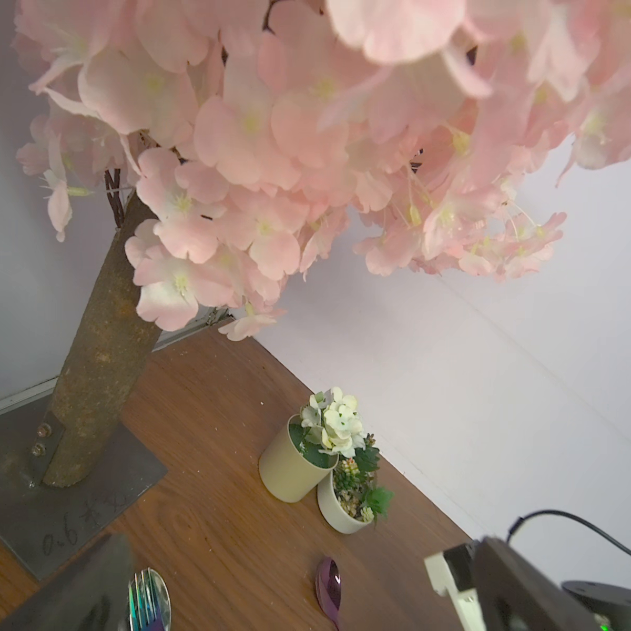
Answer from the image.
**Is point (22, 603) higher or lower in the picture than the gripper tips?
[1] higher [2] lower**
[2] lower

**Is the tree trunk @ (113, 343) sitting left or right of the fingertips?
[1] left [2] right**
[1] left

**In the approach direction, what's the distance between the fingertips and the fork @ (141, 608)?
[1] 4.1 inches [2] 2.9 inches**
[1] 4.1 inches

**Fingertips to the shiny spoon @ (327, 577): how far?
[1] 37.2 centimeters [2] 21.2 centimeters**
[1] 37.2 centimeters

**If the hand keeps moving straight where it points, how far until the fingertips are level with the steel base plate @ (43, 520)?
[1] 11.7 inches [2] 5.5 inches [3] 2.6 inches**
[2] 5.5 inches

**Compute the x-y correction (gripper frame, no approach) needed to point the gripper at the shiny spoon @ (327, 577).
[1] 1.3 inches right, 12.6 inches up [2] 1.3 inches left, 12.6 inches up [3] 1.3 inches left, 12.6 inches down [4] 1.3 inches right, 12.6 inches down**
[4] 1.3 inches right, 12.6 inches down

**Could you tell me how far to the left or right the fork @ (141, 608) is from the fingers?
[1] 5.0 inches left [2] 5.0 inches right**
[1] 5.0 inches left

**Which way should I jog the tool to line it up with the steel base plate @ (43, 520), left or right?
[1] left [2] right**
[1] left

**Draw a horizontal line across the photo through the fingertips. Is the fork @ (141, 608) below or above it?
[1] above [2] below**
[2] below

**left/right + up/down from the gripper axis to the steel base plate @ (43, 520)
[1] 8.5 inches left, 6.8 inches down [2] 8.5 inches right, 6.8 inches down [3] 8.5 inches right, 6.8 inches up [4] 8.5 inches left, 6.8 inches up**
[1] 8.5 inches left, 6.8 inches down

